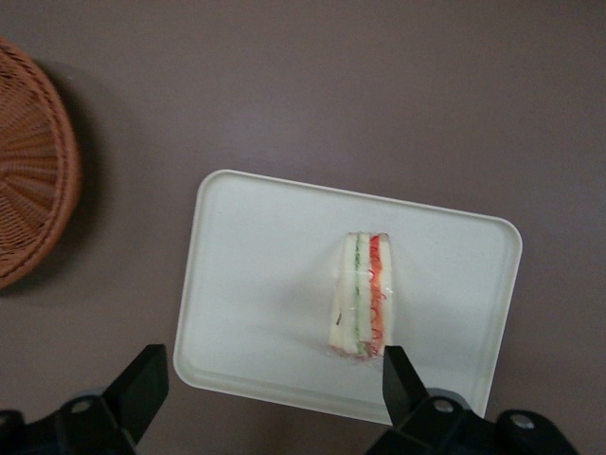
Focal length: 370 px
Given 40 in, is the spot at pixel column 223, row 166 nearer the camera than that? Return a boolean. true
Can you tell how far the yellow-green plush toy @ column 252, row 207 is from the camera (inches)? not visible
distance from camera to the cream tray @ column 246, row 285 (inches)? 17.1
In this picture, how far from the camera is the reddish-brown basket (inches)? 16.6
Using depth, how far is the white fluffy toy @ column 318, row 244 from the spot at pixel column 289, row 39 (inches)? white fluffy toy not found
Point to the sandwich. column 363, row 295
